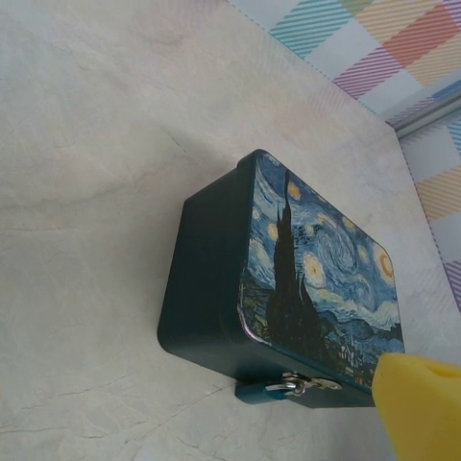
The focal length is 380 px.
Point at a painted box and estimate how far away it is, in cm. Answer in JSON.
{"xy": [215, 279], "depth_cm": 21.3}
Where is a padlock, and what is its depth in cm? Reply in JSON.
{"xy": [295, 386], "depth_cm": 23.7}
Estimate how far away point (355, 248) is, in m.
0.28
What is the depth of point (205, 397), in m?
0.24
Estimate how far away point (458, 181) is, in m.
0.72
